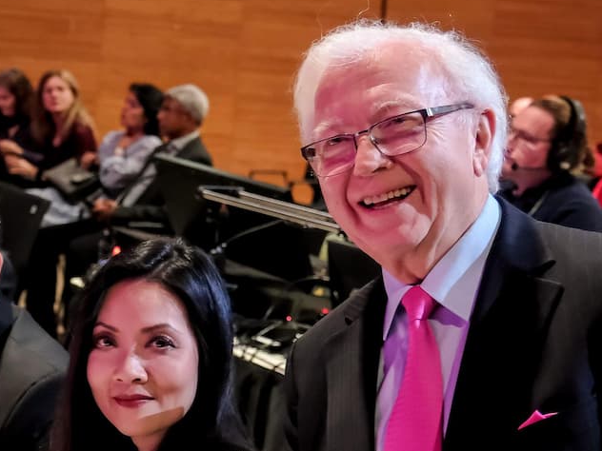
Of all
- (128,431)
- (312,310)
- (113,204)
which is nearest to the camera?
(128,431)

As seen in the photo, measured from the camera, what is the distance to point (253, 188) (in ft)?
14.2

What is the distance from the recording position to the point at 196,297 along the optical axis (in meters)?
1.97

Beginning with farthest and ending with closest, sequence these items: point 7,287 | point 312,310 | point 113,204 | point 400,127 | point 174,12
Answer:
point 174,12 > point 113,204 > point 312,310 > point 7,287 > point 400,127

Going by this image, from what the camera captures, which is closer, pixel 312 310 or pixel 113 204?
pixel 312 310

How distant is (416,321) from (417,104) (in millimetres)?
228

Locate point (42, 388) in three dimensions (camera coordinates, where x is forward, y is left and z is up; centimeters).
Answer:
(217, 40, -25)

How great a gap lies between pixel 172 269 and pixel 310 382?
402mm

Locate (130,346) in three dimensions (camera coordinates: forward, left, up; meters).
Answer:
(1.93, 0.23, -0.17)

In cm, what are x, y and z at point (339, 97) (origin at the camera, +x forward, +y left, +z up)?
(149, -4, 13)

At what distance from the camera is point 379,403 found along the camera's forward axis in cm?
156

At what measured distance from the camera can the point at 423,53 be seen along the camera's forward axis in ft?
4.91

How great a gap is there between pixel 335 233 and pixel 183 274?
1.86 m

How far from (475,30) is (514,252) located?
989 cm

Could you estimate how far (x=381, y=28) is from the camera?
5.09 ft

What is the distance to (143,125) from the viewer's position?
7611 millimetres

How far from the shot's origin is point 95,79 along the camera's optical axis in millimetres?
10211

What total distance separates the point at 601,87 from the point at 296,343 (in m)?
10.6

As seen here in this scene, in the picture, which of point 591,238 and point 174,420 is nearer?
point 591,238

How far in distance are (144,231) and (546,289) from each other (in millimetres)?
4924

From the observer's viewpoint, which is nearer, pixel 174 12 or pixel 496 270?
pixel 496 270

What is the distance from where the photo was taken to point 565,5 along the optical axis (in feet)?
37.9

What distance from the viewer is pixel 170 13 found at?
10301mm
